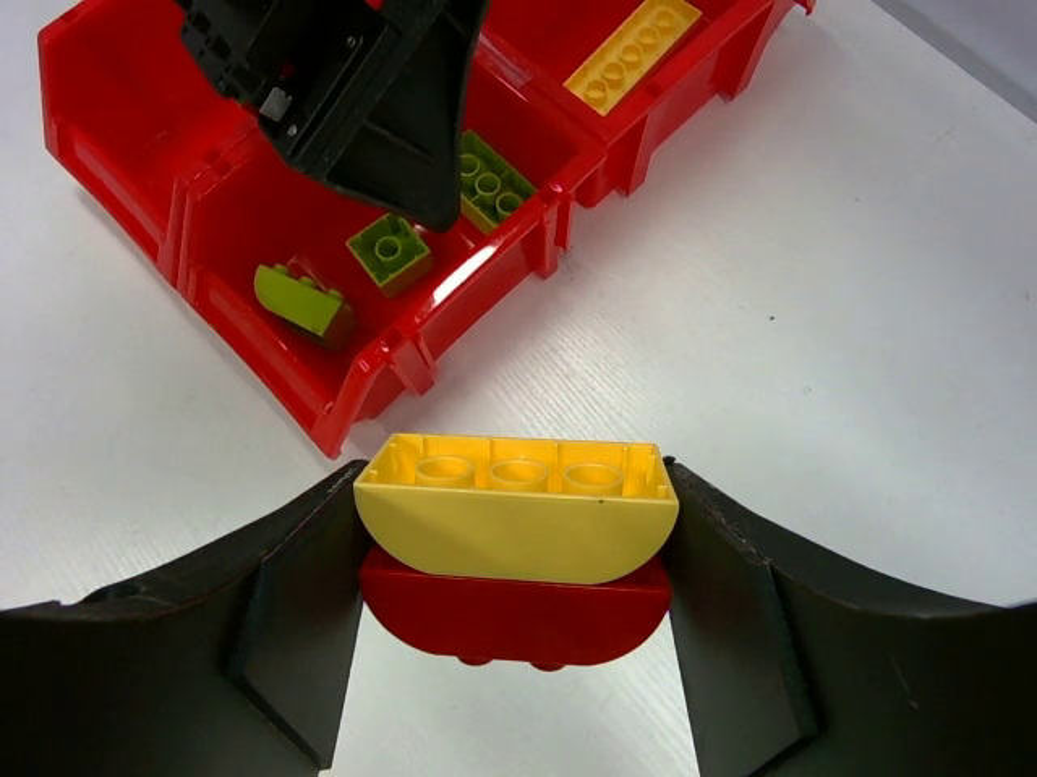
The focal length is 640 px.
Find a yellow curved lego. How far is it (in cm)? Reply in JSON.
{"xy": [516, 515], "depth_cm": 12.2}
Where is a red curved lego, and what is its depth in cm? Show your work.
Position in the image: (516, 612)
Endpoints: (369, 605), (663, 615)
Size in the image = √((663 - 369)² + (615 - 605)²) = 294 px
True size ≈ 5.9 cm
Distance from the camera = focal length × true size / size in the image = 640 × 5.9 / 294 = 12.8 cm
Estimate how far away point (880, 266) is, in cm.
33.7
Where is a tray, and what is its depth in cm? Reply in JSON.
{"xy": [114, 97], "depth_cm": 33.4}
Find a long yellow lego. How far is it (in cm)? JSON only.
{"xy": [632, 54], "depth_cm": 36.5}
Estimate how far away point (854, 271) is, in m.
0.337
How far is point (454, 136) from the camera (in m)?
0.221
